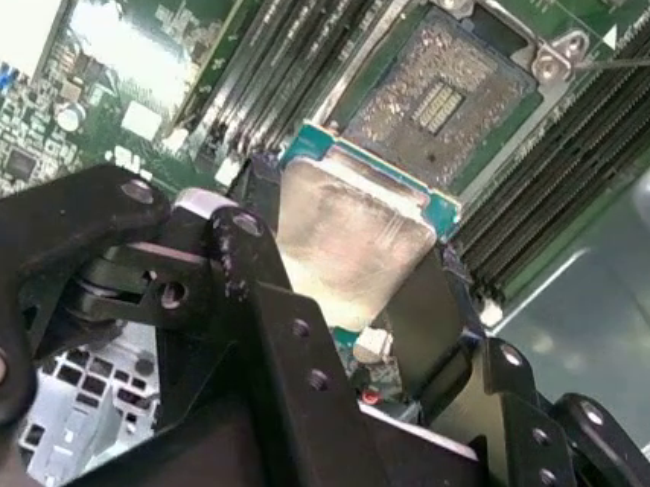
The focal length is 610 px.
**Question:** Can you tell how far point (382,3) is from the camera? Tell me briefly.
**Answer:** Around 217 mm.

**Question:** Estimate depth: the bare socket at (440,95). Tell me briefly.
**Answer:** 231 mm from the camera.

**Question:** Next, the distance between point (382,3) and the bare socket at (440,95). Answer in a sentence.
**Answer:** My estimate is 40 mm.

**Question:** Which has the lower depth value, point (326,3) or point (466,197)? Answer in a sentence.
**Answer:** Point (326,3) is nearer the lens.

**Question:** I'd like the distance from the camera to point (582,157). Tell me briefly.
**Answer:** 250 mm, roughly.

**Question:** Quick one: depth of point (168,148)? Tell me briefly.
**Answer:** 247 mm from the camera.

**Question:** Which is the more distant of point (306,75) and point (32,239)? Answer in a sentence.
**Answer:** Point (306,75) is further away.

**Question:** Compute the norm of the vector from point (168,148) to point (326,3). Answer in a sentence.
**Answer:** They're about 85 mm apart.

